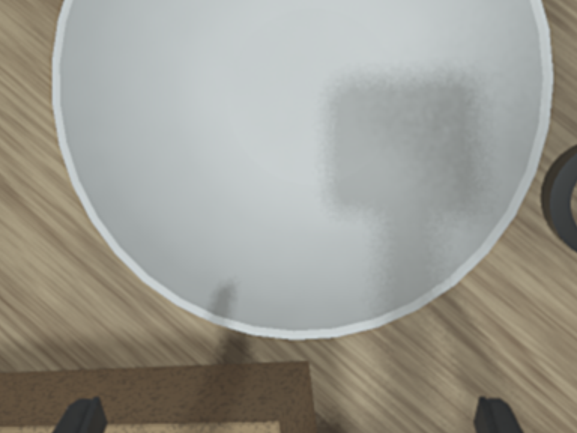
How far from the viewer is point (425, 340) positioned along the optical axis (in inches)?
9.96

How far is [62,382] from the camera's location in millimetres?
281

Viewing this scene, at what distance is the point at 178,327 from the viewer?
0.280m

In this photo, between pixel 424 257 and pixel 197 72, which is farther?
pixel 197 72

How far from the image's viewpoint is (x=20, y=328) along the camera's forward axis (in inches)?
11.81

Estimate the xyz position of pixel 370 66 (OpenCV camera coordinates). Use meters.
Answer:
(0.034, -0.062, 0.236)

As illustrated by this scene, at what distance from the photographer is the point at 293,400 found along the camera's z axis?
0.774 ft

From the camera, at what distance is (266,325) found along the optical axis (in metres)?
0.214

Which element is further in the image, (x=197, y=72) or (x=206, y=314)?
(x=197, y=72)

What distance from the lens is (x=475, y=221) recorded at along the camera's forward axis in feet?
0.656

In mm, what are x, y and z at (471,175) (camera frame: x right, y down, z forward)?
(68, -15, 210)

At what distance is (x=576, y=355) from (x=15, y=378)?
0.855 feet

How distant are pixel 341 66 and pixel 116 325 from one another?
16.3cm

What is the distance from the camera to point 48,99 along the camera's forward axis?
27.7 cm

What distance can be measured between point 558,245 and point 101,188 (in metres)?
0.185

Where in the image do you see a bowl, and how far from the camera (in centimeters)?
(302, 102), 24.5 centimeters

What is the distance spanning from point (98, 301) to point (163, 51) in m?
0.125
